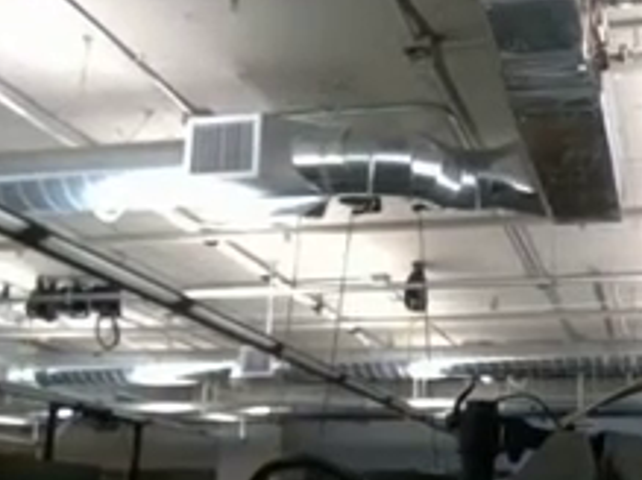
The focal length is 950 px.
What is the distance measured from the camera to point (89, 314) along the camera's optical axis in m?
5.536

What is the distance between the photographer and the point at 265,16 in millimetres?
3366

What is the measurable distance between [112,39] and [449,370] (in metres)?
2.586

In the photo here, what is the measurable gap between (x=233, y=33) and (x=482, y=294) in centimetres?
231.8

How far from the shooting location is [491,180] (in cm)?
361.1

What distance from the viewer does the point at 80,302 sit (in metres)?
5.482

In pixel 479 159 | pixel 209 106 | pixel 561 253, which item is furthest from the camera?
pixel 561 253

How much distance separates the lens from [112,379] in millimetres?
5504

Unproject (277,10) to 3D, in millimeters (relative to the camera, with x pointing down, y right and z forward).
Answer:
(-764, -128, 3325)

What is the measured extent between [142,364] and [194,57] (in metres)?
2.346

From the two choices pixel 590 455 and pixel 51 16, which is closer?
pixel 590 455

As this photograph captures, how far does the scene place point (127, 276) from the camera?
4948 millimetres

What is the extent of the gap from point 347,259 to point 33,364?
1.886 metres

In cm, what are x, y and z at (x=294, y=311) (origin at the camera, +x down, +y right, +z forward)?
(40.6, -12.7, 543.6)

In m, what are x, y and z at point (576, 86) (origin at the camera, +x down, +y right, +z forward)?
(-0.486, 0.801, 2.933)

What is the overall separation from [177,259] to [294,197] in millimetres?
1790

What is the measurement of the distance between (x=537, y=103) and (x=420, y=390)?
8.338ft

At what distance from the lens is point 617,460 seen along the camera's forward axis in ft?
0.303

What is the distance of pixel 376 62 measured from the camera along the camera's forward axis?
3542 millimetres

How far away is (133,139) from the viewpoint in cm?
417.2

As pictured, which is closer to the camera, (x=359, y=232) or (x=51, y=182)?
(x=51, y=182)

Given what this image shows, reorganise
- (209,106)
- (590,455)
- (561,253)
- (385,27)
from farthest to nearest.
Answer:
(561,253), (209,106), (385,27), (590,455)

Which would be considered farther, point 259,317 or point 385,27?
point 259,317
